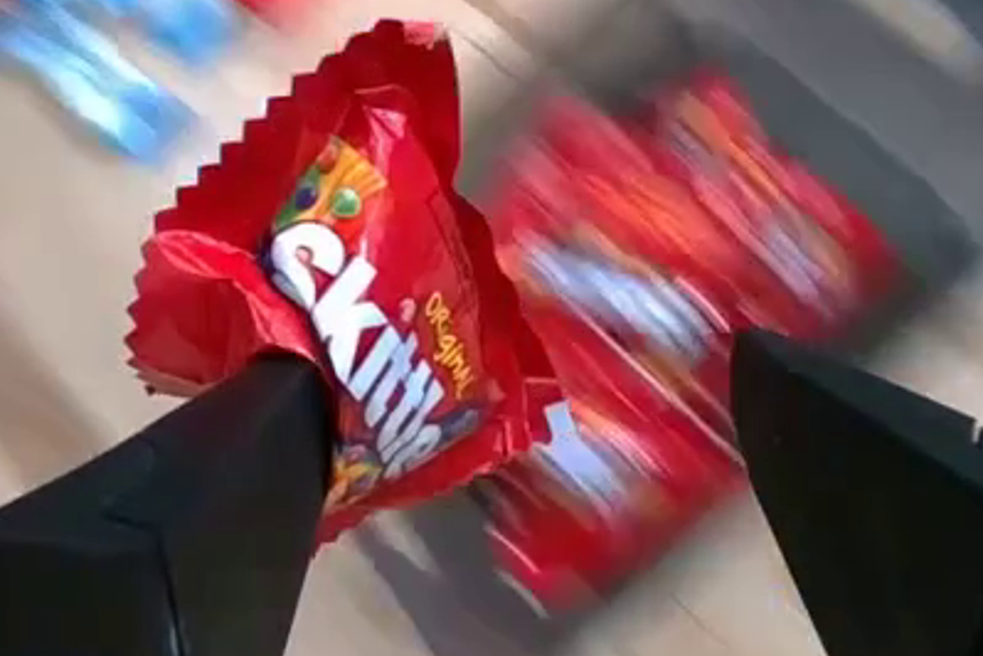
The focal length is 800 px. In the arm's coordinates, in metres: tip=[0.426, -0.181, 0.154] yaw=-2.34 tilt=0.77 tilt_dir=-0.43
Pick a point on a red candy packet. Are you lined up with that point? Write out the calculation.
Red candy packet: pixel (368, 314)
Where the gripper would land, going straight down: (660, 452)
Offset right in the picture: about -0.019 m
Offset up in the picture: about 0.004 m
Picture right, in the arm's axes = (cos(yaw), sin(yaw)) = (cos(-2.34), sin(-2.34)) = (-0.696, -0.718)
Picture up, in the arm's axes = (-sin(yaw), cos(yaw)) = (0.718, -0.696)
Move = offset right * picture right + offset up * picture up = -0.019 * (-0.696, -0.718) + 0.004 * (0.718, -0.696) = (0.016, 0.011) m
Goal = tip + move = (0.426, -0.181) + (0.016, 0.011) = (0.442, -0.170) m
Distance to move = sqrt(0.016^2 + 0.011^2) = 0.019 m
Lined up (within 0.02 m)? 0.019 < 0.02, so yes
